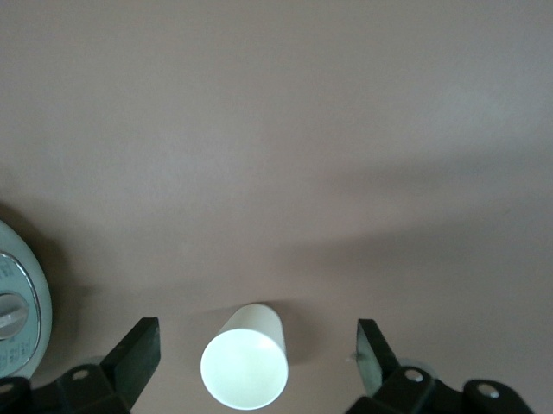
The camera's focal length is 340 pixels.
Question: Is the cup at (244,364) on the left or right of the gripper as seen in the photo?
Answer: left

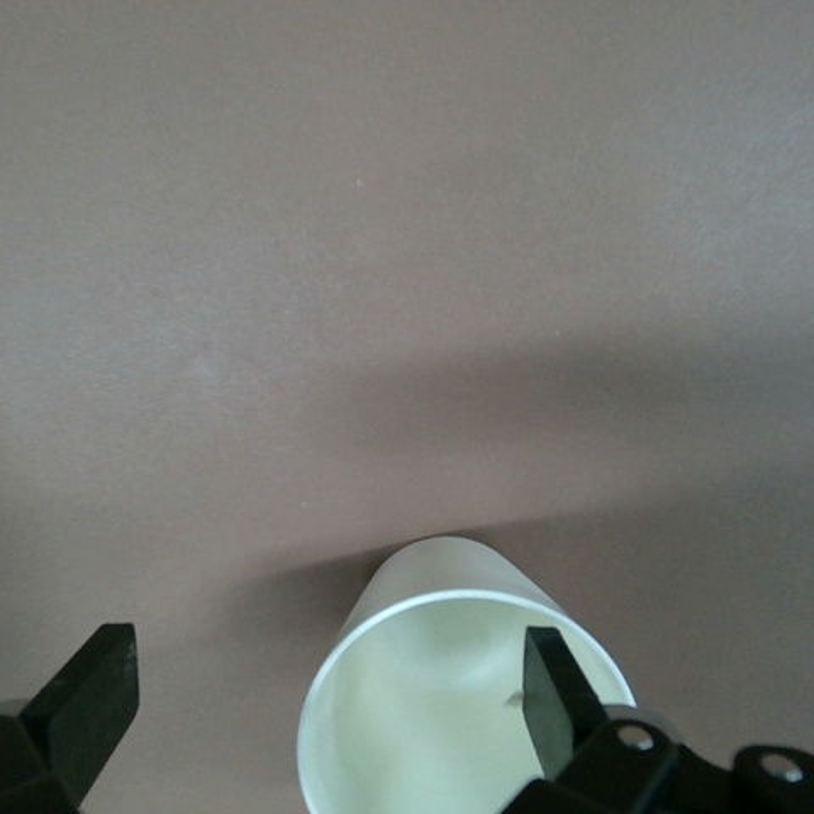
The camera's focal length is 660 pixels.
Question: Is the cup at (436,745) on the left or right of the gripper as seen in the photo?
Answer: right

